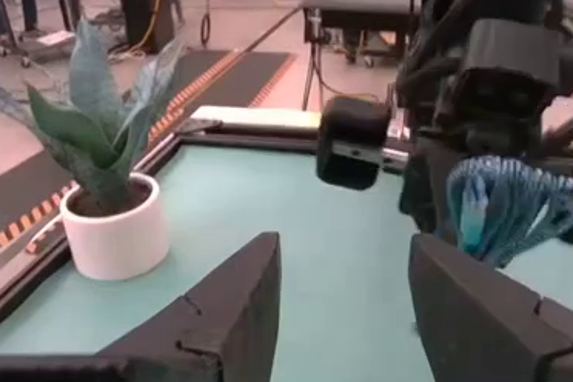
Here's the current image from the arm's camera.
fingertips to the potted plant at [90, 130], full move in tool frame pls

19.8 centimetres to the left, 6.4 centimetres down, 32.7 centimetres forward.

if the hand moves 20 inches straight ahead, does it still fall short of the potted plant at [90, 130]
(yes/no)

no

